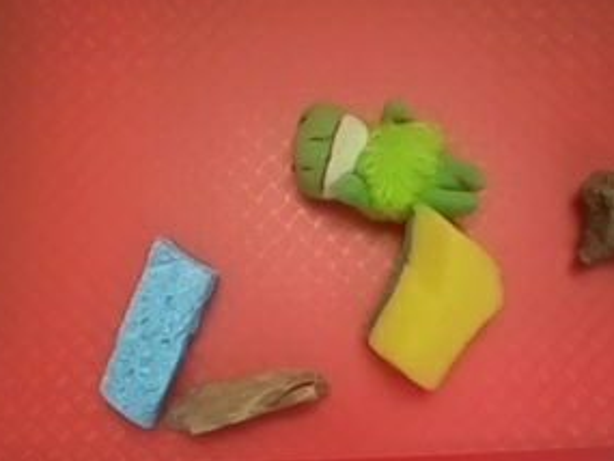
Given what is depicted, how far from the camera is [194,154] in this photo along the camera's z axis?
12.09 inches

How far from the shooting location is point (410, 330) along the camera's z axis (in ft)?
0.862

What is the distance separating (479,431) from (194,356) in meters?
0.120

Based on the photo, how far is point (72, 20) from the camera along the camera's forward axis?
0.321 metres

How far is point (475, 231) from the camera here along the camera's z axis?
0.973 ft

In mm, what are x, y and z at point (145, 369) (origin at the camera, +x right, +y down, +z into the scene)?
(-62, 53, 272)

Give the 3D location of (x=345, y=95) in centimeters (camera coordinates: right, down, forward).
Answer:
(1.6, -5.8, 31.0)

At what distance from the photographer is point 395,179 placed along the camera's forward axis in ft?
0.891

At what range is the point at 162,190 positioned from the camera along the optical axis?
0.999 ft

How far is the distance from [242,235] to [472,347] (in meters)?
0.106

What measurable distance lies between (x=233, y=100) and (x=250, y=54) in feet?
0.070

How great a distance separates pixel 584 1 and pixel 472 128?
0.258 feet

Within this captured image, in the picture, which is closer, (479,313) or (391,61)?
(479,313)

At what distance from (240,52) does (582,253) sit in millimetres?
167

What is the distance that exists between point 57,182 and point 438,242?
0.162m

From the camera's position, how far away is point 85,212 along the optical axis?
0.304m

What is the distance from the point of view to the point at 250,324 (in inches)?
11.50

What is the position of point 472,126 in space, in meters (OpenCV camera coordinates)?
(0.070, -0.045, 0.306)

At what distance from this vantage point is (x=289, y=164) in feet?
1.000
